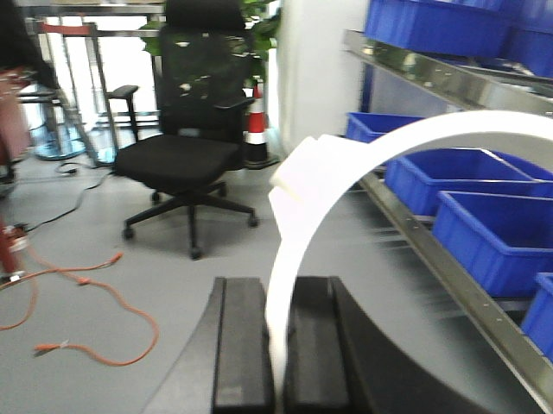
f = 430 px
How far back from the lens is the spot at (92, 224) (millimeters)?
The camera is 2177 mm from the spot at (92, 224).
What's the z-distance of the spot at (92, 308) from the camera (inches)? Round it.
About 65 in from the camera.
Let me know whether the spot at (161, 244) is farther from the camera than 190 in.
No.
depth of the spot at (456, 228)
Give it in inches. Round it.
45 in.
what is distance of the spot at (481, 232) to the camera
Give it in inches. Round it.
It's 40 in away.
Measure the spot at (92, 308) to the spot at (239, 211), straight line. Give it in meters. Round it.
Around 0.79 m.
